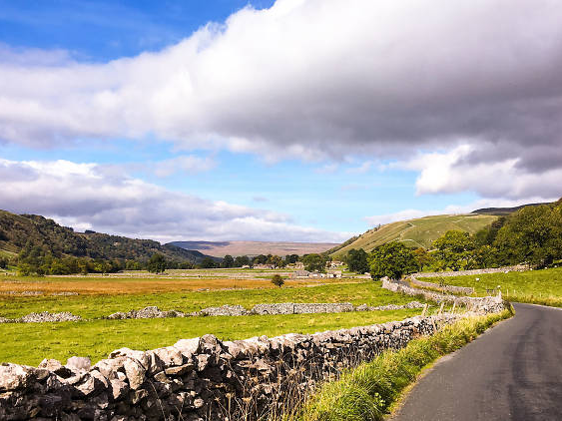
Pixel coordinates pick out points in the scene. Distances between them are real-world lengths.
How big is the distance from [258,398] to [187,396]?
89.7 inches

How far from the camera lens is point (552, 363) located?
699 inches

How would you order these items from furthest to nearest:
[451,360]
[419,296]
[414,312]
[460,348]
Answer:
[419,296] → [414,312] → [460,348] → [451,360]

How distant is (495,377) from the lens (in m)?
15.0

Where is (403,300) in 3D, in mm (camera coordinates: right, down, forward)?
(18840, 13957, 63301)

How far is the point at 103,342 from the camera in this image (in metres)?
28.6

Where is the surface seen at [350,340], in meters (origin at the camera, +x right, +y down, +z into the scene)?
(2.49, 4.69, 14.70)

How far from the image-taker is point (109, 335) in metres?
31.7

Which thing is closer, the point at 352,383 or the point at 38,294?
the point at 352,383

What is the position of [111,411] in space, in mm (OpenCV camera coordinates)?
(-2630, 3117, 6219)

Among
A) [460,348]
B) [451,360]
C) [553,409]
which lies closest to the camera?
[553,409]

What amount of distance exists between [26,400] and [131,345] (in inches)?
897

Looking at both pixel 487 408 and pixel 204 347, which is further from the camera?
pixel 487 408

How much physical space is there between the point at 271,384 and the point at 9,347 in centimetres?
2446

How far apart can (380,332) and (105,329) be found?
26.8 metres

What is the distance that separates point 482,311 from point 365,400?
31680mm

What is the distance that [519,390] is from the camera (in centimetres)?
1328

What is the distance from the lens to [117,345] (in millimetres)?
27034

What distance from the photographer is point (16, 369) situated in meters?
5.01

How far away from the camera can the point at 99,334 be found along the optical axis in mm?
32606

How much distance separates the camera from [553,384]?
46.2 ft

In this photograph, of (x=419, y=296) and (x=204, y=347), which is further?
(x=419, y=296)

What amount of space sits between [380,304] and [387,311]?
386 inches
